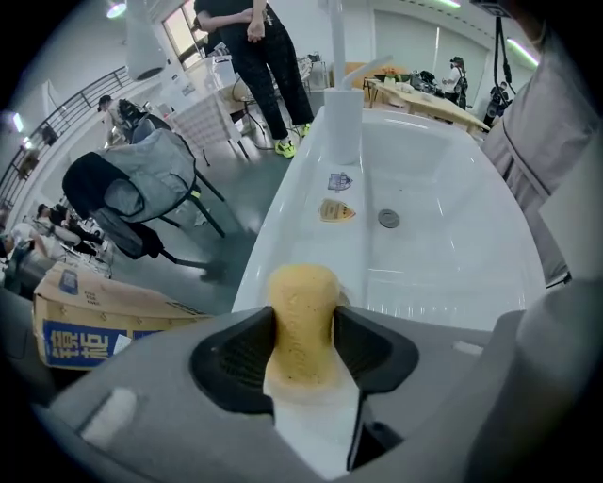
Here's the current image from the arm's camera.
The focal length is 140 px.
From where the picture was taken, the surface at <300, 218> is about 17.9 cm away.
The surface at <266, 209> lies at roughly 88.9 cm from the camera.
The distance between the camera and the soap near <301, 316> comes out to 8.2 cm.
The z-distance from the camera to the surface at <400, 145> is 31.7 cm.
The image puts the surface at <211, 145> at a depth of 107.3 cm.
From where the picture was taken, the surface at <402, 228> is about 32.1 cm away.
Of the surface at <351, 109> and the surface at <210, 158>, the shallower in depth is the surface at <351, 109>.
The real-world distance between the soap near <301, 316> and the surface at <300, 218> is approximately 12.2 cm.
